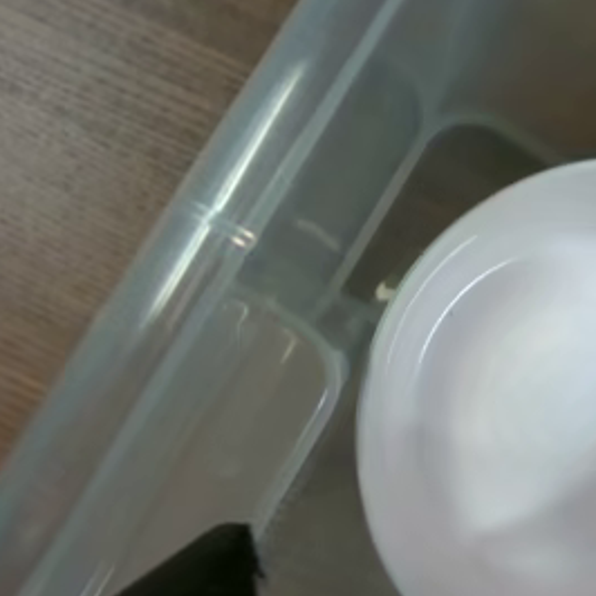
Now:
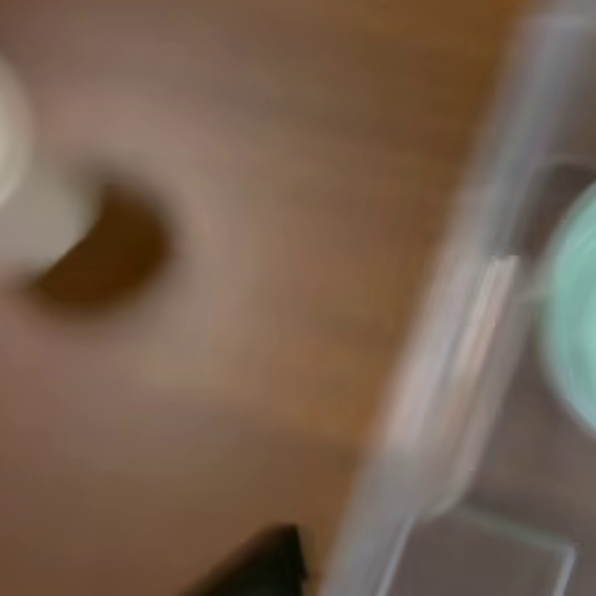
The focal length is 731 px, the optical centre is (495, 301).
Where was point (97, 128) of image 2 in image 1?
out of view
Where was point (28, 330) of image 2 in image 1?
out of view
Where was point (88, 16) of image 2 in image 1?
out of view
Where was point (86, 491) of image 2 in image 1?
out of view
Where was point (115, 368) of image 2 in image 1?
out of view
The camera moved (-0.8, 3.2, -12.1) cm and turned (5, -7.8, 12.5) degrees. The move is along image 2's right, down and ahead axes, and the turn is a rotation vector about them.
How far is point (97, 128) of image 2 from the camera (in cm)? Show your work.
Same point in image 1: out of view, so can't triangulate
Depth ≈ 33.1 cm
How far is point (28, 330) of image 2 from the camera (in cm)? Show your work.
Same point in image 1: out of view, so can't triangulate
Depth ≈ 31.8 cm
